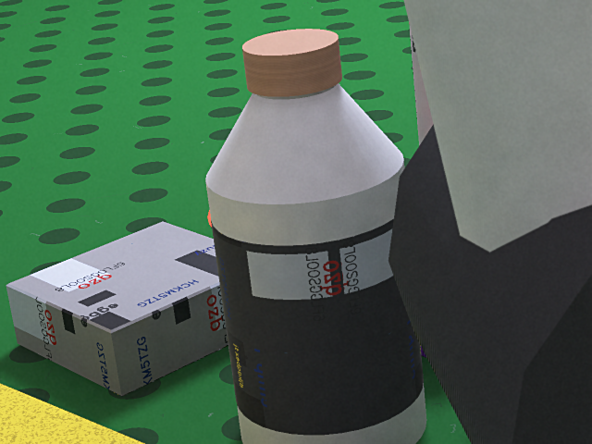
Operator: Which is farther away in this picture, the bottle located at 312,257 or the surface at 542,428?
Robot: the bottle located at 312,257
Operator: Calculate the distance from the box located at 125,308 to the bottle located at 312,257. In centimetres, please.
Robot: roughly 12.4 cm
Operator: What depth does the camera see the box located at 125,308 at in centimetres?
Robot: roughly 55.9 cm
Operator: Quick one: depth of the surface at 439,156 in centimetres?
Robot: roughly 34.4 cm
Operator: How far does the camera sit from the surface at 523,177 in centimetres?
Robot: roughly 28.1 cm
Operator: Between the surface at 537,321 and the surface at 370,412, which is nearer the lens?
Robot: the surface at 537,321
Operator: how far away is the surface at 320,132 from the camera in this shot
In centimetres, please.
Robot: roughly 45.6 cm
